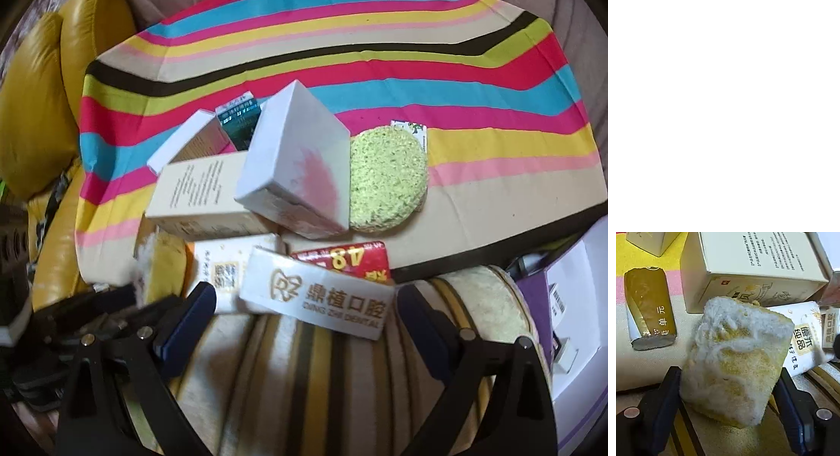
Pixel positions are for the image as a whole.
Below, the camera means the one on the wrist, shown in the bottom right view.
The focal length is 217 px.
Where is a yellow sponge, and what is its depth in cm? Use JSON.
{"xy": [736, 362], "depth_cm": 9.4}
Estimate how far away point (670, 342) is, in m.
0.13
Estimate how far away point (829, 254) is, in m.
0.14
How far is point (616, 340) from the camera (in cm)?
12.5
